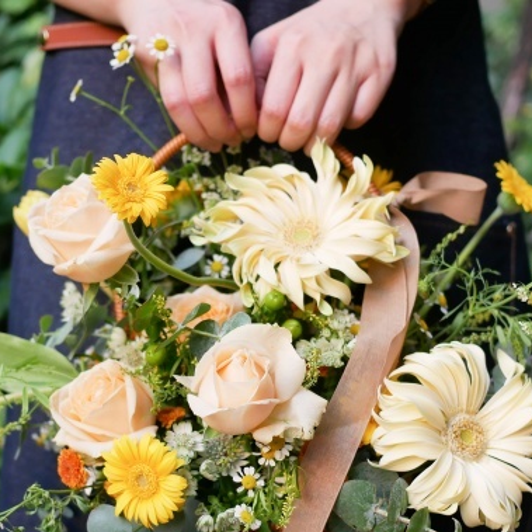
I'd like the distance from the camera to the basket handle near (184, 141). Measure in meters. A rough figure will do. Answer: 0.96 m.
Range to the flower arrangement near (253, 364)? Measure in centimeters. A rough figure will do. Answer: 84 cm.
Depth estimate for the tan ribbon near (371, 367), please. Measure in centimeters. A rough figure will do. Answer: 88 cm.
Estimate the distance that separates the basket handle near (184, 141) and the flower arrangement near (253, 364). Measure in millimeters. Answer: 208 mm.
